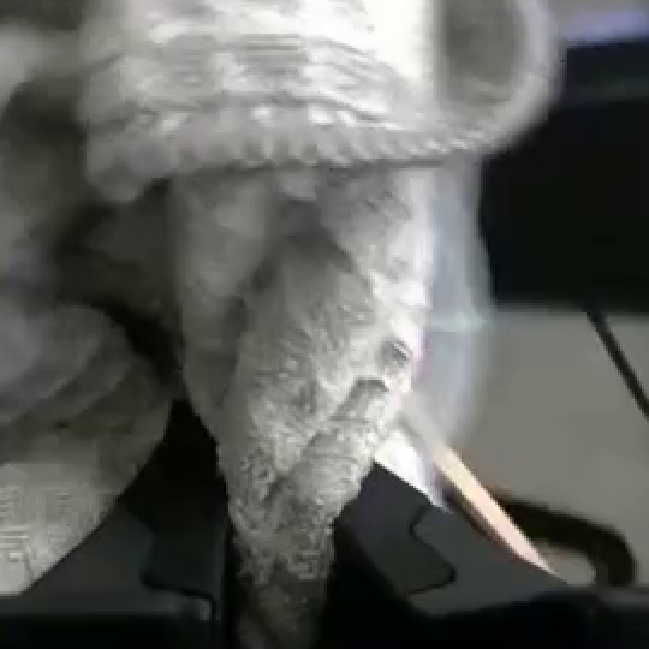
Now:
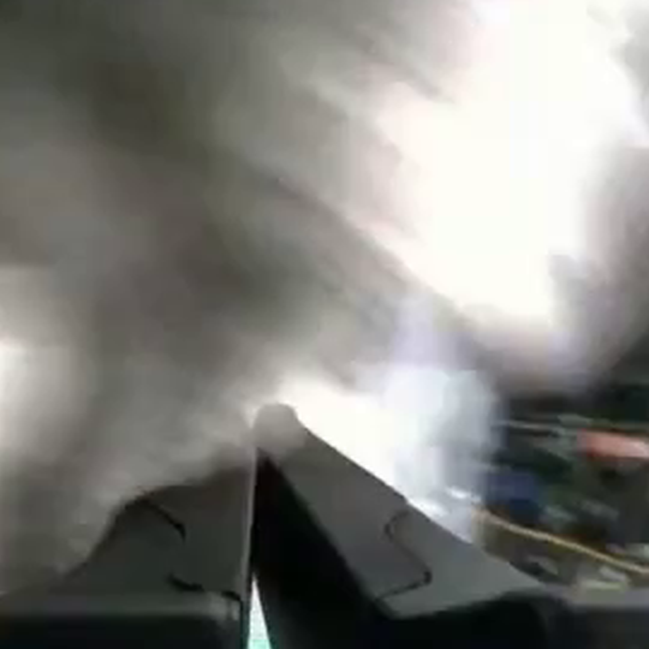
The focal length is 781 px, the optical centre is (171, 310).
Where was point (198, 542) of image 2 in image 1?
on the gripper
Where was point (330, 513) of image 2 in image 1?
on the gripper
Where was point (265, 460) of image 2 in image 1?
on the gripper
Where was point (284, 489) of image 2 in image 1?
on the gripper
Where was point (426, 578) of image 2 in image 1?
on the gripper
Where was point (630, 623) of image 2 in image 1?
on the gripper
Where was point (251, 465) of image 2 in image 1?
on the gripper
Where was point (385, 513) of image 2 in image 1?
on the gripper
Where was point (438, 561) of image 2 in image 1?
on the gripper
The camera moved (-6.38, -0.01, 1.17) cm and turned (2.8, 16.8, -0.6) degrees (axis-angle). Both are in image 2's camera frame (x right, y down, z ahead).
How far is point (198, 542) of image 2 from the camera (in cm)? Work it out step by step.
In image 1: it moves with the camera, so can't triangulate
Depth by eye: about 6.7 cm
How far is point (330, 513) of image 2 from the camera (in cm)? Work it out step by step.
In image 1: it moves with the camera, so can't triangulate
Depth by eye: about 7.2 cm
